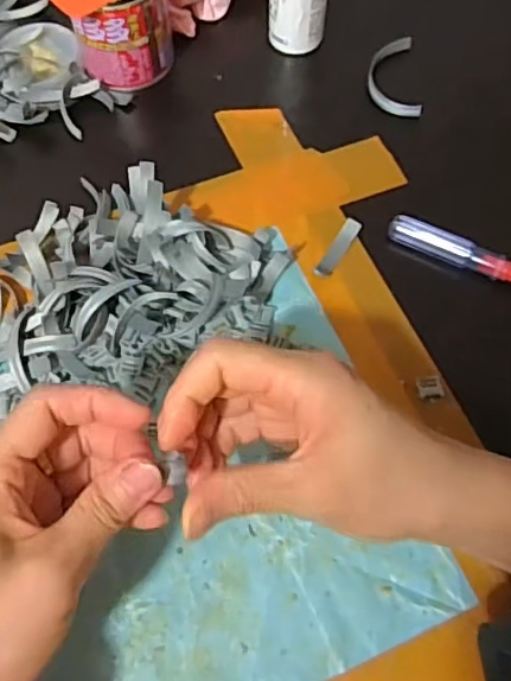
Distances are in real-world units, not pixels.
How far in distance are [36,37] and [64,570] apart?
385 mm

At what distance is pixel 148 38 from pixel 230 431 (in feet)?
0.90

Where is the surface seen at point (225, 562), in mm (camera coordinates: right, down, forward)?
(-16, 105, 339)

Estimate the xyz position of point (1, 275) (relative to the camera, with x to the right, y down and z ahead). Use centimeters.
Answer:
(-15.3, -4.0, 39.7)

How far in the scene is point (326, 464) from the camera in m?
0.27

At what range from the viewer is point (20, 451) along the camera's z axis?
263 millimetres

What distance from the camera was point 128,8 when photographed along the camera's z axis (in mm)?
412

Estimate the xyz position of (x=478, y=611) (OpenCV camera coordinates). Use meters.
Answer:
(0.101, 0.123, 0.333)

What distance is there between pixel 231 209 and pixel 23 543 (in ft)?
0.80

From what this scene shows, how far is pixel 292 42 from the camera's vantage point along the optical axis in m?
0.47

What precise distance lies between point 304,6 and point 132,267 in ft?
0.71

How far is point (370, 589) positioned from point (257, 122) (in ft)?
0.96

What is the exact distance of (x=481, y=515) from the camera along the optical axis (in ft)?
0.93

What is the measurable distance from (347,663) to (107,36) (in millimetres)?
381

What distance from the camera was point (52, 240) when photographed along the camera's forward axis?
0.41 meters

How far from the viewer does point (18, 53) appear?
466 mm

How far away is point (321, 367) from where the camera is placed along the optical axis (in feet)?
0.90

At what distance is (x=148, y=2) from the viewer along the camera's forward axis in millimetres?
417
